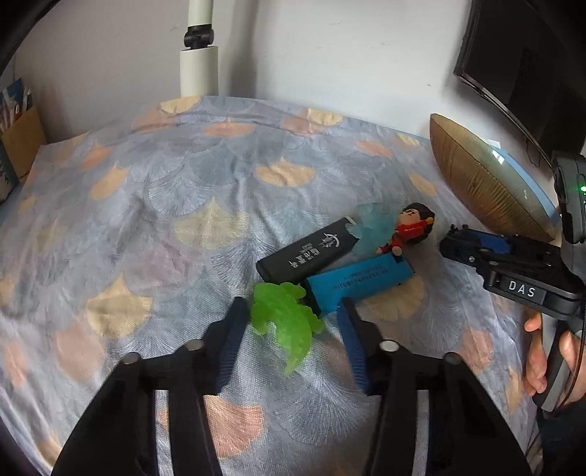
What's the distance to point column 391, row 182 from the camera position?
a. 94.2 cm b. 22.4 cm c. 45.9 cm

b

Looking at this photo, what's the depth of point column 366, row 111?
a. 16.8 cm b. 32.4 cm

b

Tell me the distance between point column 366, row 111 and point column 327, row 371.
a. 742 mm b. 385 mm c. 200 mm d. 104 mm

b

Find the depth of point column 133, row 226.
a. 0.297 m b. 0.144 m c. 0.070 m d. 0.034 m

b

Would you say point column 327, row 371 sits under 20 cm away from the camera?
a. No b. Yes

b

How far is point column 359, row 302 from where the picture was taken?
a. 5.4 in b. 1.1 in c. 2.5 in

a

